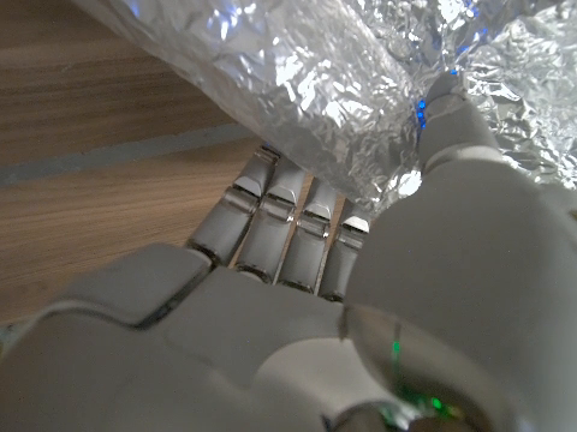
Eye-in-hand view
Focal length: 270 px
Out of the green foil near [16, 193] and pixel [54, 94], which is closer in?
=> can't see any green foil
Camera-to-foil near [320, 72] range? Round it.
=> 9 cm
